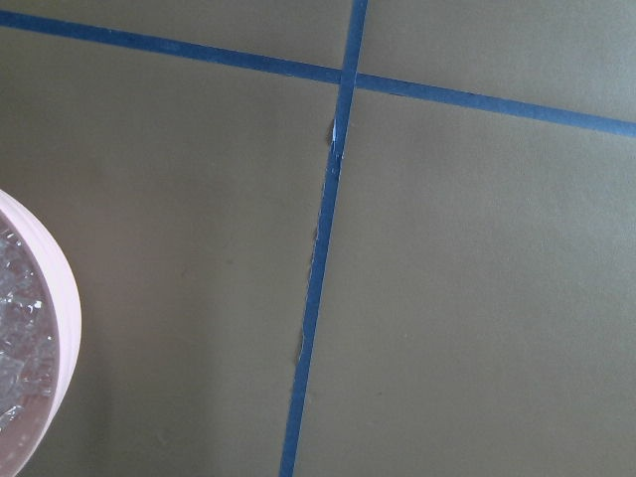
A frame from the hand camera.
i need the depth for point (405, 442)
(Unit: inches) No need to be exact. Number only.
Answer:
14
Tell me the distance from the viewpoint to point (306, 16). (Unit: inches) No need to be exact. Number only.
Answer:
12
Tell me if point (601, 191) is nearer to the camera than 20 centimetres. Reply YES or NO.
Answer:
NO
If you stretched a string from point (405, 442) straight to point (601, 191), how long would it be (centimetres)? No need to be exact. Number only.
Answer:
24
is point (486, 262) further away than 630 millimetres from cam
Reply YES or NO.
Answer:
NO
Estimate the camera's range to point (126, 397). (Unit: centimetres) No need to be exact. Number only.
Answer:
33
